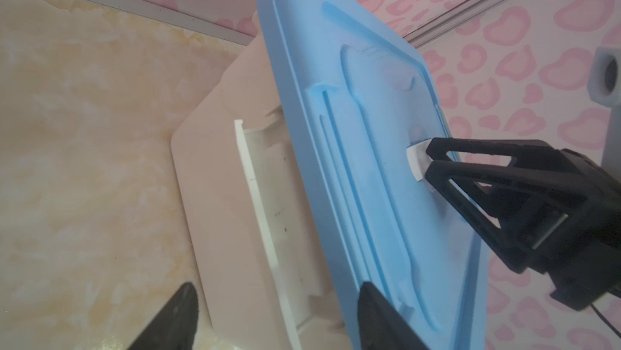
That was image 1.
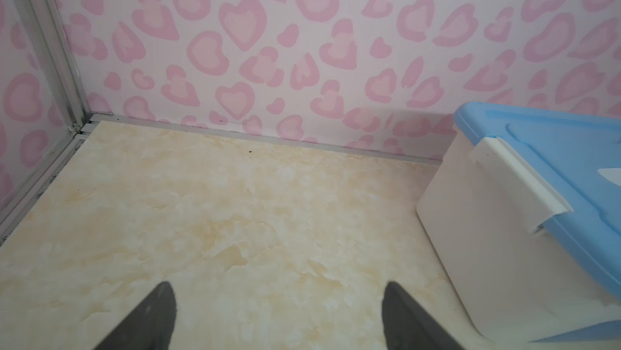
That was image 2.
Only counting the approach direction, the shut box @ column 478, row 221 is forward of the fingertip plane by one hundred seventy-eight millimetres.
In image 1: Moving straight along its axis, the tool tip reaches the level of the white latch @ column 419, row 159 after one hundred fifteen millimetres.
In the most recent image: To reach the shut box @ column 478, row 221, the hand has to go right.
